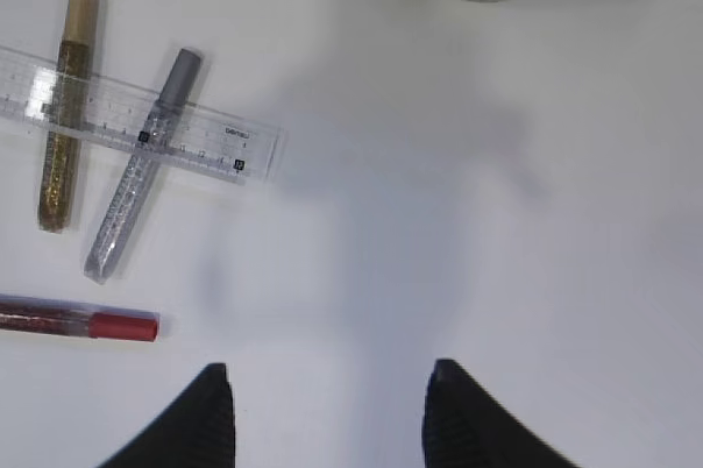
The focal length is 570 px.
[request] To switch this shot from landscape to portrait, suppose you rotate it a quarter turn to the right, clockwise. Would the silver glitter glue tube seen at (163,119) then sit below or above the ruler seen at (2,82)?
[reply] below
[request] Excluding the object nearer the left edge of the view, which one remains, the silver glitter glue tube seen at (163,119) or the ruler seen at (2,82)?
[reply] the silver glitter glue tube
